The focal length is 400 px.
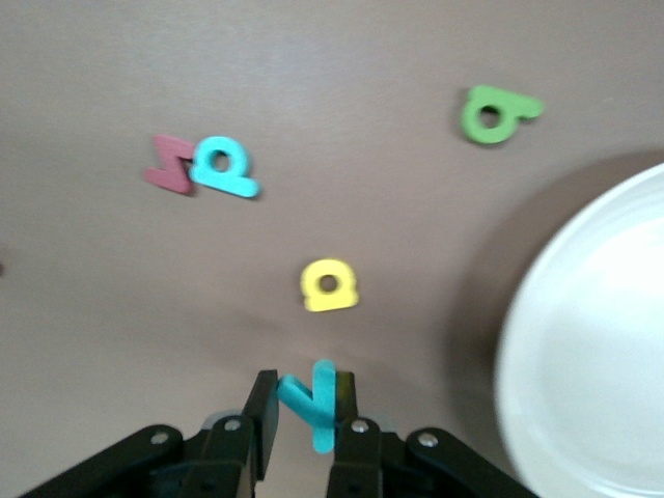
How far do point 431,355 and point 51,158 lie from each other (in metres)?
0.216

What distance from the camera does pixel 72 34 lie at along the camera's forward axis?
0.191 metres

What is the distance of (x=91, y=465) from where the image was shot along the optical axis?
0.099 m

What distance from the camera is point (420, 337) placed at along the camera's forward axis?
0.673ft

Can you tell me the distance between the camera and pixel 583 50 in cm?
18.3

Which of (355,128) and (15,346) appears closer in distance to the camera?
(355,128)

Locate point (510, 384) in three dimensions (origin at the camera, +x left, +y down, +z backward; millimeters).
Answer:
(-83, 63, -187)

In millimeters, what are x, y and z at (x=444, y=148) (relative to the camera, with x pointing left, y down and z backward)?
(-53, -49, -192)

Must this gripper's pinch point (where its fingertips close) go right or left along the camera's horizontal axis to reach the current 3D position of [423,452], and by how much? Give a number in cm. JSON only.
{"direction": "right", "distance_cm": 3.4}

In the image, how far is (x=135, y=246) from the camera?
0.204 meters

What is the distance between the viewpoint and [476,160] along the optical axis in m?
0.192

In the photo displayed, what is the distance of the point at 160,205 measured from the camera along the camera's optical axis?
201 mm

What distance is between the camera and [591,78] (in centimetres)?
18.5

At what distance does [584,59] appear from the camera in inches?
7.23

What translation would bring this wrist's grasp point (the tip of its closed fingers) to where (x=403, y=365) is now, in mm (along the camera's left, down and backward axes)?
(-46, 0, -44)

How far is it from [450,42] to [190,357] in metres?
0.203

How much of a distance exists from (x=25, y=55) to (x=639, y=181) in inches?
11.23

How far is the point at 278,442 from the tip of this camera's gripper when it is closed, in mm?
72

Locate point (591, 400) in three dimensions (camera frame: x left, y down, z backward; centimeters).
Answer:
(-13.0, 7.6, -20.1)

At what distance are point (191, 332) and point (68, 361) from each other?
71mm

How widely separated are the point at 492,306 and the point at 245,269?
12.6cm

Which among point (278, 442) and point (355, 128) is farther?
point (278, 442)

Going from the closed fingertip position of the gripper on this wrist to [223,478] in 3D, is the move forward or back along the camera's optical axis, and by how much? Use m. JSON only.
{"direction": "back", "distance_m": 0.074}

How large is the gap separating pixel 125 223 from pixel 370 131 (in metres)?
0.132
